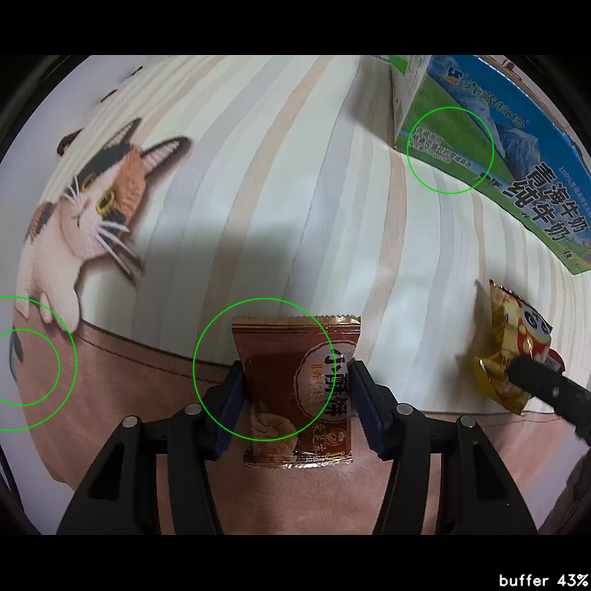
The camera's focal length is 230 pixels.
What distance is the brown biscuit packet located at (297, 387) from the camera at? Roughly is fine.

0.10 meters

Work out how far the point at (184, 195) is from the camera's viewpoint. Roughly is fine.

0.12 meters

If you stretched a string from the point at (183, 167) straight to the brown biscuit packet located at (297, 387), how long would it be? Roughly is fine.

0.16 meters

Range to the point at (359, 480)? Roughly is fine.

0.12 meters

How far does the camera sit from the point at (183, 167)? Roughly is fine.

0.13 meters

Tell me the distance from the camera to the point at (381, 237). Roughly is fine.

0.13 meters

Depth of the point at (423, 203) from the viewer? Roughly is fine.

0.14 meters

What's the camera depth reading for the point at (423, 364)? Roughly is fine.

0.12 meters

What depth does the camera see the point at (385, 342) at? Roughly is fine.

0.12 meters

